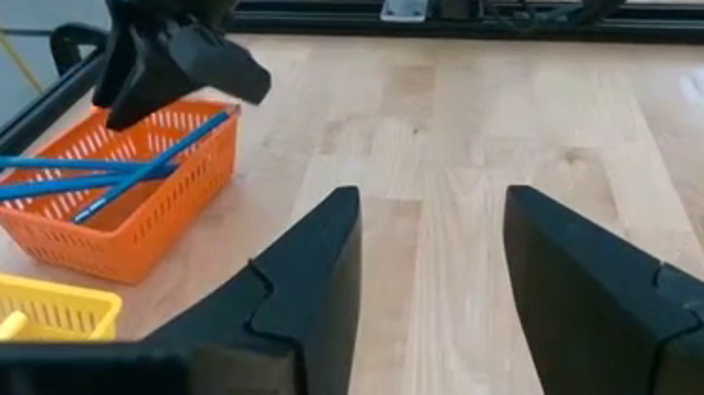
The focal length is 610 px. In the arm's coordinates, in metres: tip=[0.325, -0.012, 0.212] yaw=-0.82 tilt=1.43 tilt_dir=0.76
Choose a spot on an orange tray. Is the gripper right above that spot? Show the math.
Orange tray: pixel (116, 246)
Where the gripper would land: below the picture
Error right in the picture ≈ -0.169 m
Error up in the picture ≈ 0.185 m
Picture right, in the arm's axes = (cos(yaw), sin(yaw)) = (cos(-0.82), sin(-0.82)) = (0.682, -0.731)
Picture up, in the arm's axes = (-sin(yaw), cos(yaw)) = (0.731, 0.682)
Move = error right × picture right + error up × picture up = -0.169 × (0.682, -0.731) + 0.185 × (0.731, 0.682) = (0.020, 0.250) m
Goal = tip + move = (0.325, -0.012) + (0.020, 0.250) = (0.345, 0.238) m
Distance to move = √(0.020² + 0.250²) = 0.251 m
Lined up (within 0.02 m)? 0.251 ≥ 0.02, so no
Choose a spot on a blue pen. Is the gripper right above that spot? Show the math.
Blue pen: pixel (216, 121)
Where the gripper would land: below the picture
Error right in the picture ≈ -0.139 m
Error up in the picture ≈ 0.309 m
Picture right, in the arm's axes = (cos(yaw), sin(yaw)) = (cos(-0.82), sin(-0.82)) = (0.682, -0.731)
Picture up, in the arm's axes = (-sin(yaw), cos(yaw)) = (0.731, 0.682)
Move = error right × picture right + error up × picture up = -0.139 × (0.682, -0.731) + 0.309 × (0.731, 0.682) = (0.131, 0.312) m
Goal = tip + move = (0.325, -0.012) + (0.131, 0.312) = (0.456, 0.300) m
Distance to move = √(0.131² + 0.312²) = 0.338 m
Lined up (within 0.02 m)? 0.338 ≥ 0.02, so no
